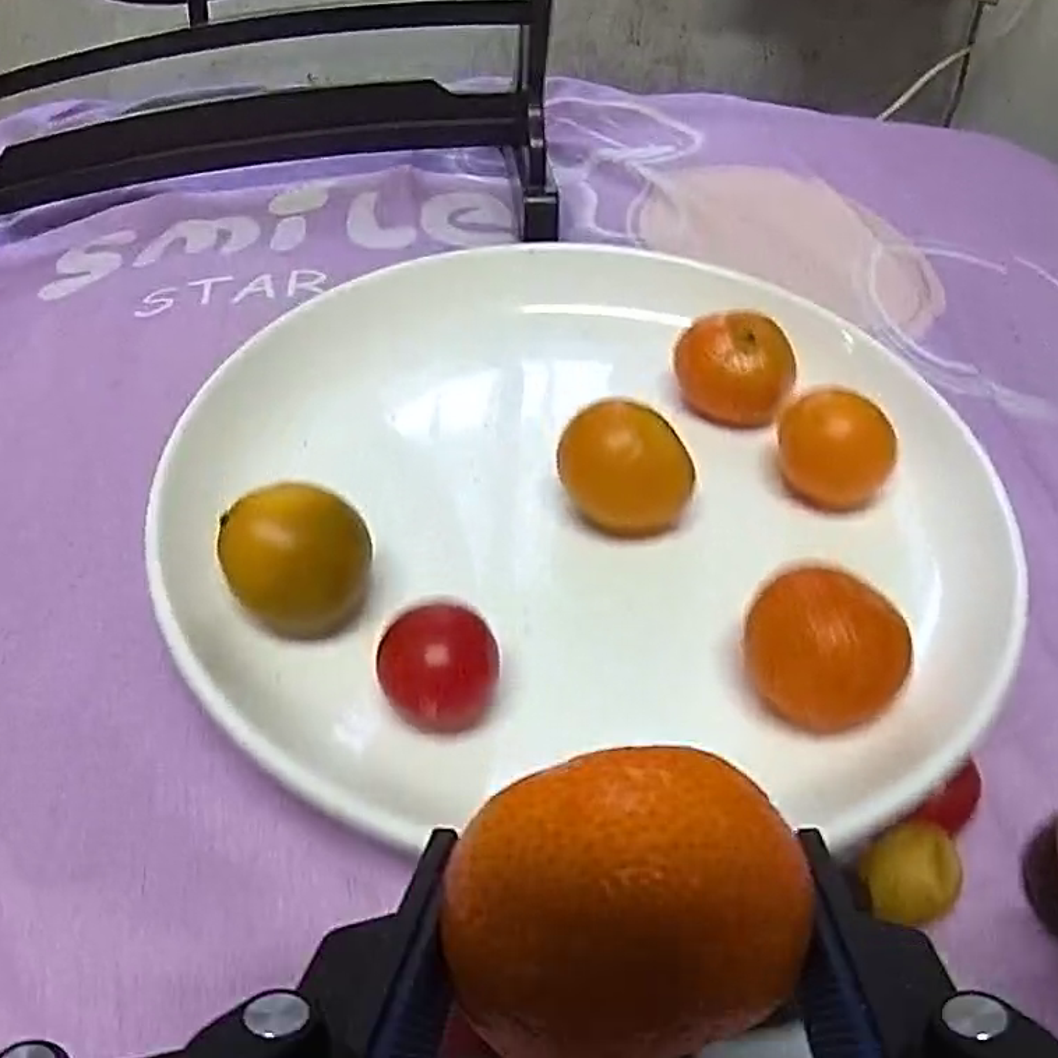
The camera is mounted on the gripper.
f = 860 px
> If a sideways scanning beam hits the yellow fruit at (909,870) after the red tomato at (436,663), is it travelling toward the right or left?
right
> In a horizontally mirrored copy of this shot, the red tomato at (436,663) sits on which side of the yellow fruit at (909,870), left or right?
right
